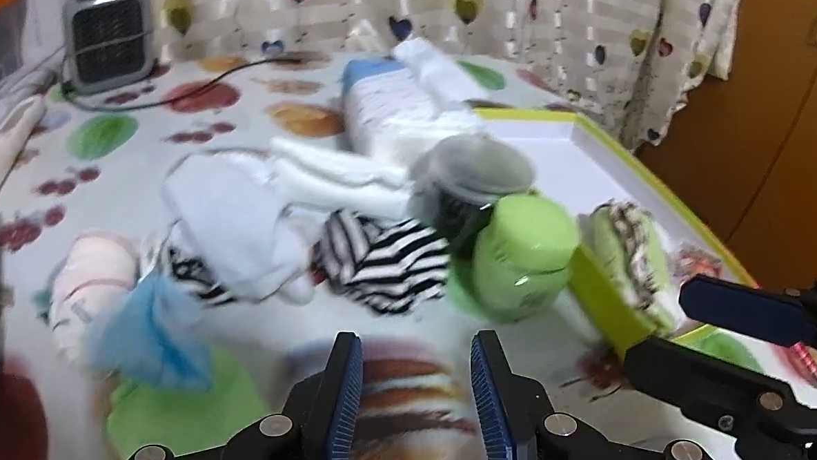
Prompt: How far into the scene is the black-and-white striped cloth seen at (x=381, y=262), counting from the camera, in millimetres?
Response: Its depth is about 230 mm.

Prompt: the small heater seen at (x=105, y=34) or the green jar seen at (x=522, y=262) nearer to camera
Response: The green jar, I think.

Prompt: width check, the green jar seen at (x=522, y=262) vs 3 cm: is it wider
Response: yes

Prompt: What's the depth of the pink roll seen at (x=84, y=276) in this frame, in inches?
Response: The pink roll seen at (x=84, y=276) sits about 6.5 in away.

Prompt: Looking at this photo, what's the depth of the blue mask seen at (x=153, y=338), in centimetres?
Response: Maybe 14.8 cm.

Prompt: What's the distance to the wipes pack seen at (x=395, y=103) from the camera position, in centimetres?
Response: About 30.0 cm.

